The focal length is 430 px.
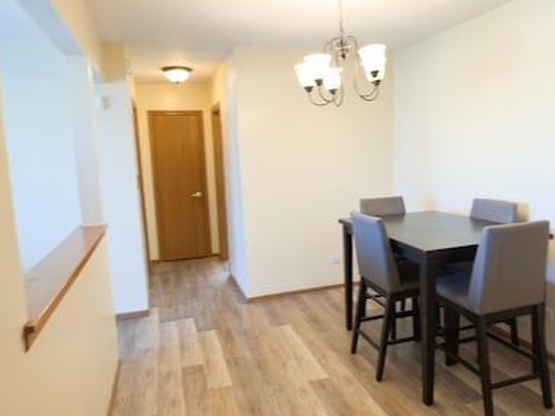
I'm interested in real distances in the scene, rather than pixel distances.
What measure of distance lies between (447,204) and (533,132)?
108 centimetres

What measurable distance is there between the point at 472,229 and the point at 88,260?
232cm

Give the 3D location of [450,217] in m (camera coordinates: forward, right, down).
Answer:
(3.26, 1.35, 0.08)

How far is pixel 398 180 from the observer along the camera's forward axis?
4.41 m

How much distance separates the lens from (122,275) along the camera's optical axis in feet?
13.2

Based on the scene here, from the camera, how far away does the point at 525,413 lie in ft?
7.31

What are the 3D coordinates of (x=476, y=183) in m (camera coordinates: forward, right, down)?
(3.32, 1.59, -0.20)

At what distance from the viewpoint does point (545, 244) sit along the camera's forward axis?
218 cm

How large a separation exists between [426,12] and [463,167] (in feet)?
4.08

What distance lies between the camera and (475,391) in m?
2.46

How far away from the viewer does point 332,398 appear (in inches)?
99.5

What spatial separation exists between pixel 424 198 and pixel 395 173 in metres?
0.55

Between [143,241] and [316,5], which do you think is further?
[143,241]

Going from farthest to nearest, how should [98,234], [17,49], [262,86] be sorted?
[262,86]
[17,49]
[98,234]

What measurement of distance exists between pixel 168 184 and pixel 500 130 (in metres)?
4.21

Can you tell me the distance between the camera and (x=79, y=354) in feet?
6.12

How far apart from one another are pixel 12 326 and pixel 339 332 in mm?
2710

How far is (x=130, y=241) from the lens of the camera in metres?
4.01

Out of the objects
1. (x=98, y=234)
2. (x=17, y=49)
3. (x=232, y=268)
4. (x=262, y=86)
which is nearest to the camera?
(x=98, y=234)

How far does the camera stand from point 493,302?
216 centimetres

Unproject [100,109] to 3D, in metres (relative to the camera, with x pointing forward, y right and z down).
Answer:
(3.76, -1.50, -0.84)

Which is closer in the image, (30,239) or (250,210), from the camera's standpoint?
(30,239)
